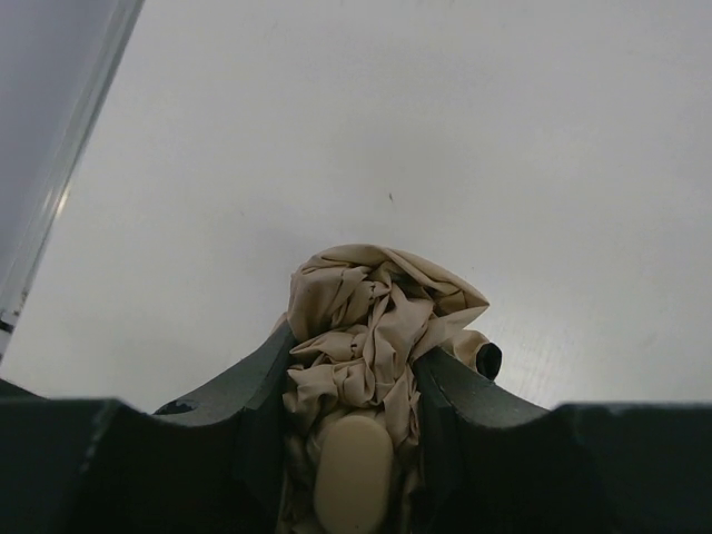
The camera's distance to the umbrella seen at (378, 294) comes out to 0.111 metres.
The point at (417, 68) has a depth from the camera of 0.372 metres.
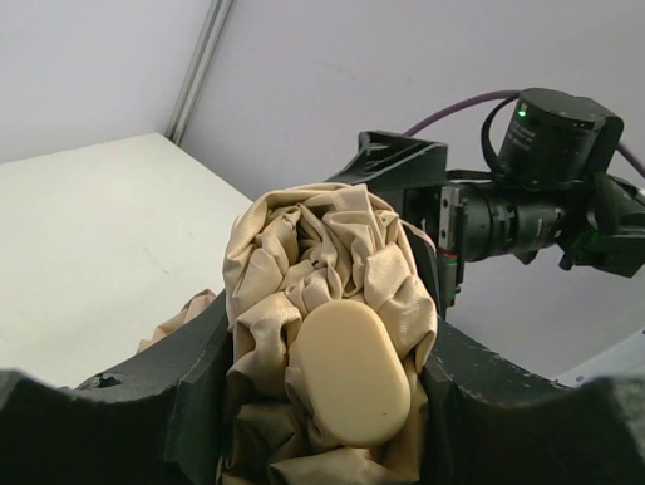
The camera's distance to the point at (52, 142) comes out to 0.753 metres.
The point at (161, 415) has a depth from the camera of 0.065 metres.
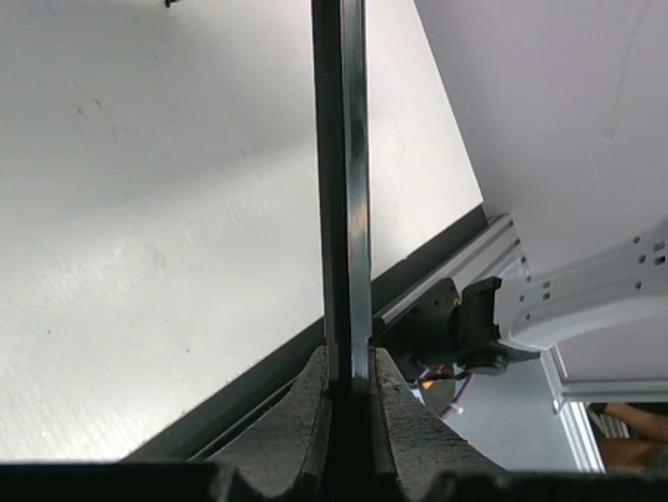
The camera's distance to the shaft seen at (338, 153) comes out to 0.096 metres.
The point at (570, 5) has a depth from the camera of 0.714 metres.
